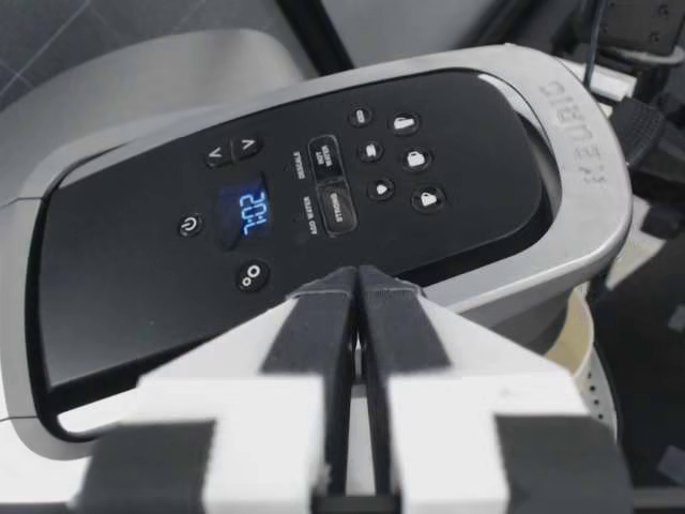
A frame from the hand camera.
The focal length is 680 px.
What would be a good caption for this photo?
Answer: A gripper reaches over the top of a silver and black Keurig machine.
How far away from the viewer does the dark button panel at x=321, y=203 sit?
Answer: roughly 0.217 meters
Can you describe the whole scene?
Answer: A silver-framed appliance with a dark control panel fills much of the view, with round buttons and a lit blue display on top. Two black and white gripper fingers extend up from the bottom edge, close together. Around the appliance are a cable, a cream-colored rounded object and other dark items that are partly out of view.
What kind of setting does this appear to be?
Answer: Indoors, in a cluttered area
